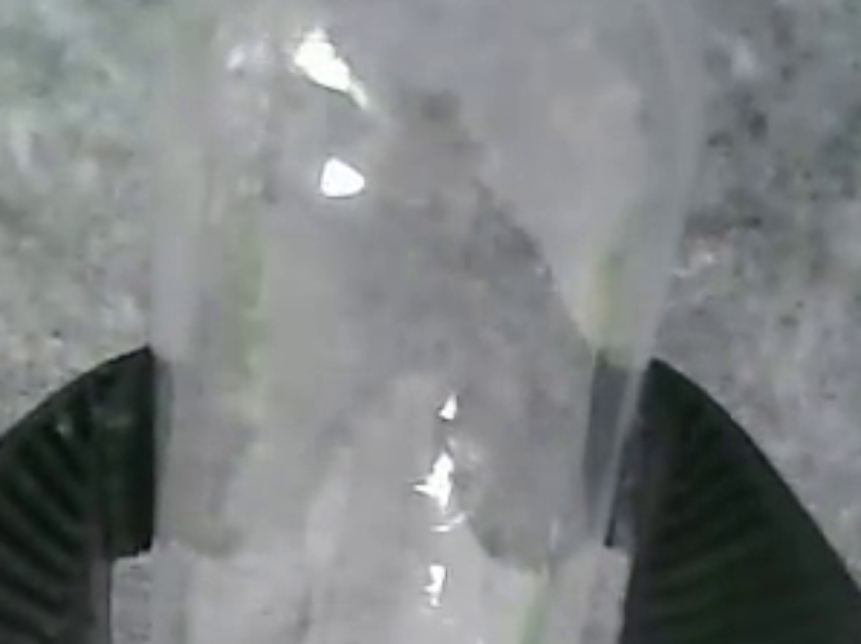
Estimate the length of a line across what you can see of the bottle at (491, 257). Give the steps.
Physical size ≈ 5.0 cm
Edges: (158, 252), (675, 261)
Size in pixels = √((675 − 158)² + (261 − 252)²) = 517 px
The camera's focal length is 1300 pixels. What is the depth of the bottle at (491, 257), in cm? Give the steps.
Distance from the camera = focal length × physical size ÷ size in pixels = 1300 × 5.0 ÷ 517 = 12.6 cm
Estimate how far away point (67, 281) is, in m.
0.14
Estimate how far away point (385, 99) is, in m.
0.12
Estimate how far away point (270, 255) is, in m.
0.12
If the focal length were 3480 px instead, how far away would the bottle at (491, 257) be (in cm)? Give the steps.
Distance from the camera = focal length × physical size ÷ size in pixels = 3480 × 5.0 ÷ 517 = 33.7 cm
